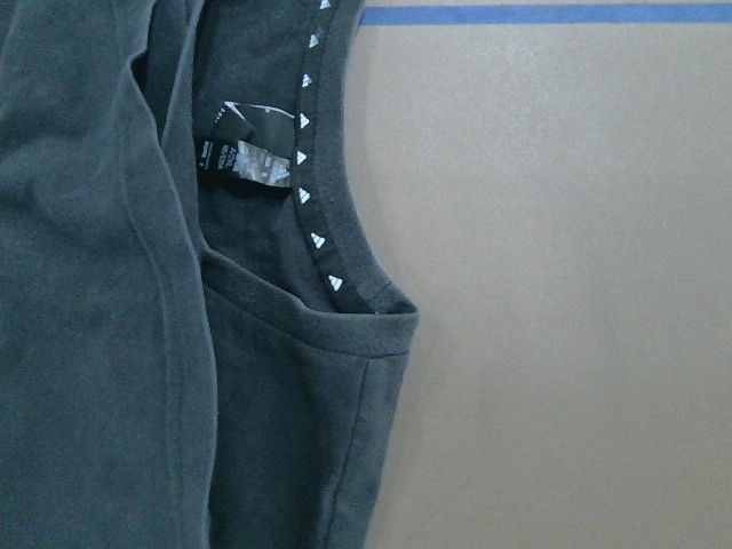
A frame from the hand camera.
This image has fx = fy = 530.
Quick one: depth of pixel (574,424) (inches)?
around 8.0 inches
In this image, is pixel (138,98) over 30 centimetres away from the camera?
no
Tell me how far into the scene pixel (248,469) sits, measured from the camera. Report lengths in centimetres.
around 20.1 centimetres
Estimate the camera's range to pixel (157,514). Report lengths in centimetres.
around 18.6 centimetres
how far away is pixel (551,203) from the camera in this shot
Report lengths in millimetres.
around 224 millimetres
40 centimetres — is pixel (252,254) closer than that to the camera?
yes
